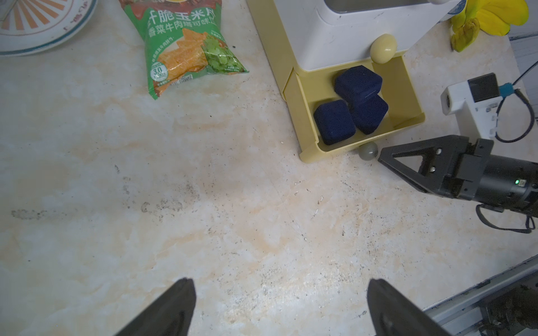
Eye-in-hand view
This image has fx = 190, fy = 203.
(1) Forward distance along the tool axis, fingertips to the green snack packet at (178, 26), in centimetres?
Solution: Roughly 21.5 cm
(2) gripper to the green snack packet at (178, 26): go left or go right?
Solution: Left
